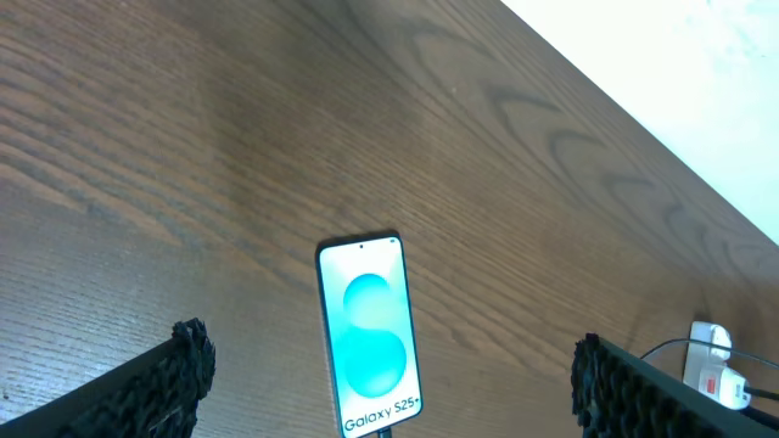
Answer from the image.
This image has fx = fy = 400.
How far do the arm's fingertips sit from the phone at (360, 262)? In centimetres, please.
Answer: That's about 22.9 cm.
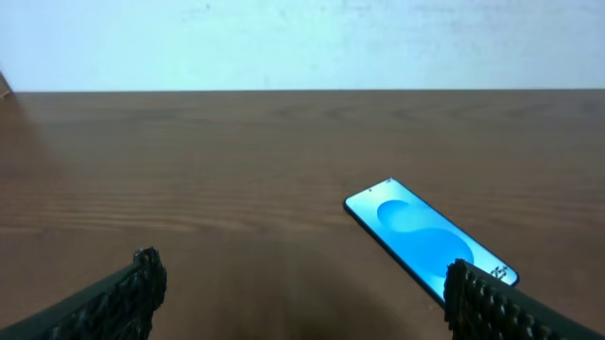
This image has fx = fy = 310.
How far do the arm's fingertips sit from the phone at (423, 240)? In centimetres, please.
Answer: That's about 22.1 cm.
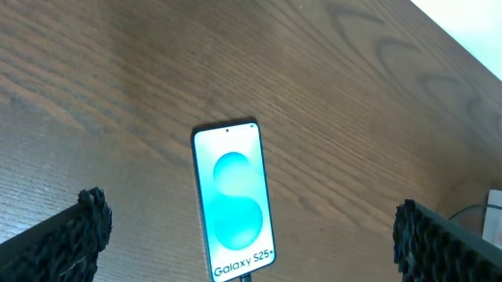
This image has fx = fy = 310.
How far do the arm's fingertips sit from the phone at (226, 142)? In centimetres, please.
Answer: That's about 22.9 cm.
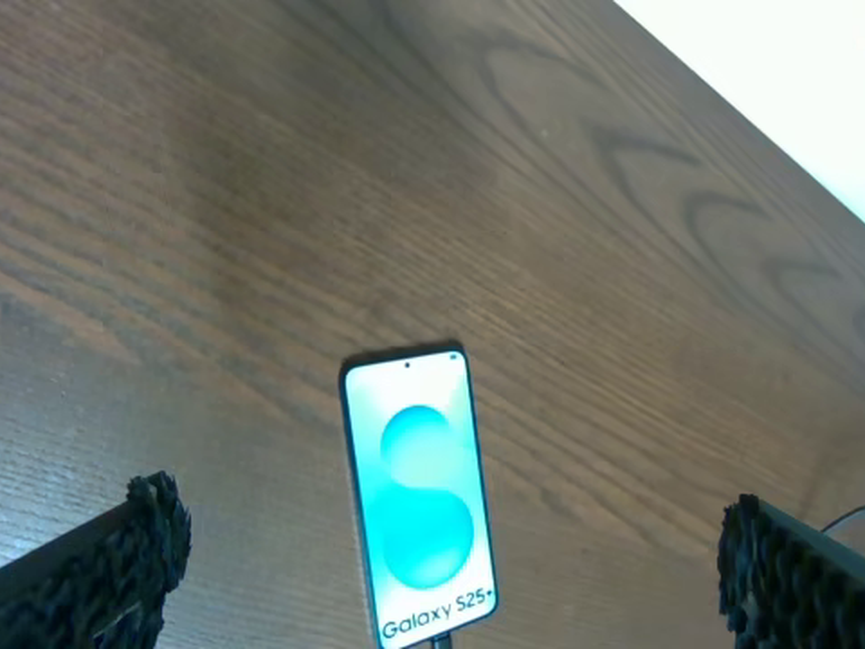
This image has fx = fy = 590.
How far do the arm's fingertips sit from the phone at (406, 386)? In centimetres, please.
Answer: That's about 22.9 cm.
